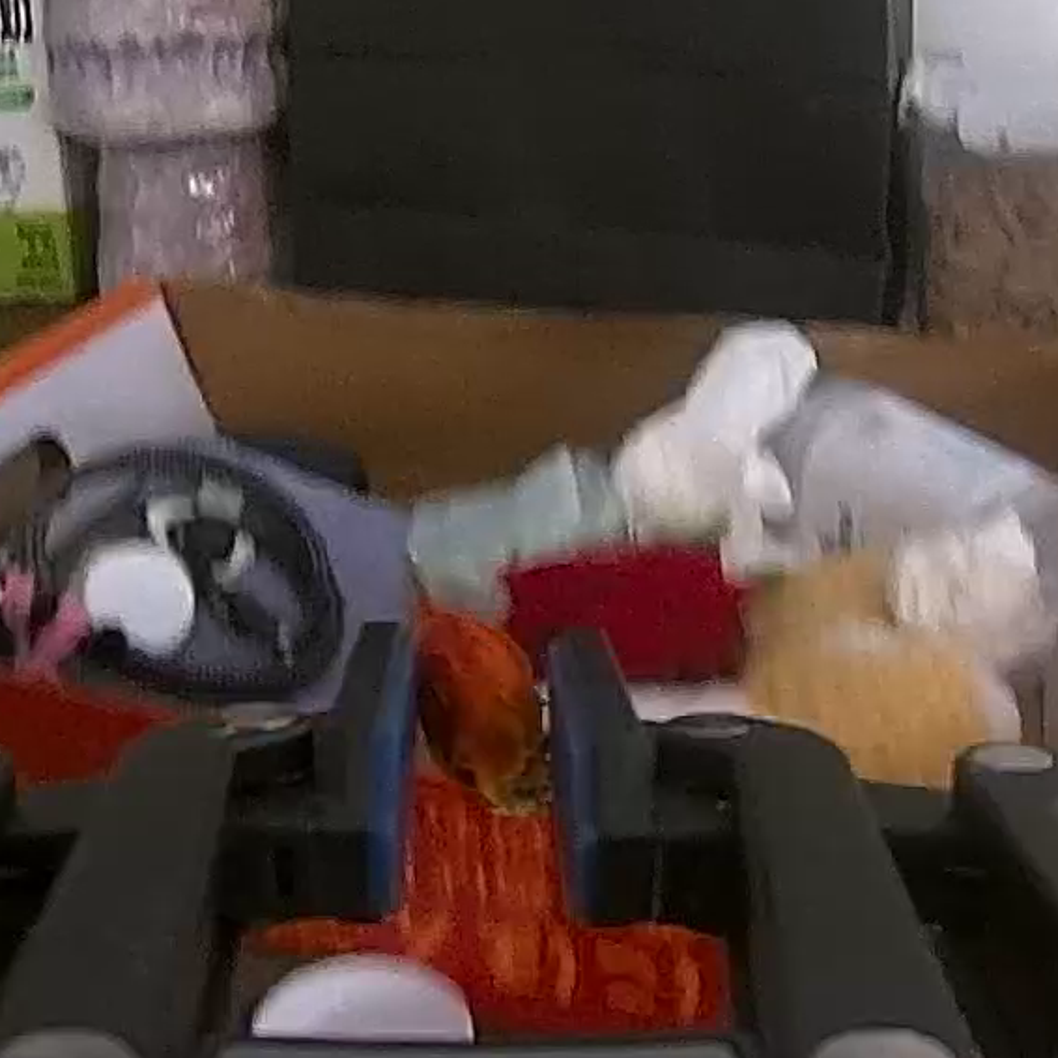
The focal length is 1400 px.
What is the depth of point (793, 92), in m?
0.51
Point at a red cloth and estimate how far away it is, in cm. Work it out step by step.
Pixel: (668, 604)
Edge pixels: (509, 614), (743, 614)
Span in the image = 743 - 509 = 234 px
Real span ≈ 5.1 cm
Depth = focal length · real span / span in the image = 1400 · 5.1 / 234 = 30.5 cm
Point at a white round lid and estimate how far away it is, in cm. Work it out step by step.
Pixel: (139, 587)
Edge pixels: (85, 562), (193, 622)
Span in the image = √((193 - 85)² + (622 - 562)²) = 124 px
Real span ≈ 3.1 cm
Depth = focal length · real span / span in the image = 1400 · 3.1 / 124 = 35.0 cm
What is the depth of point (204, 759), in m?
0.09
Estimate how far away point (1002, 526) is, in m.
0.29
